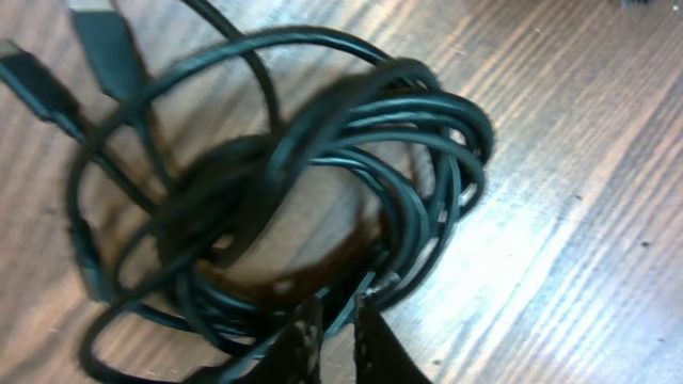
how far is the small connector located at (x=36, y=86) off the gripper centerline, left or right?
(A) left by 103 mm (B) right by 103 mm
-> A
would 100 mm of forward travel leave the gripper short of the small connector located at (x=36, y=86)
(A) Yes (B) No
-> B
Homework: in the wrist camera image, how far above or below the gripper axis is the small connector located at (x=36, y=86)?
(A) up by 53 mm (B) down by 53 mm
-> A
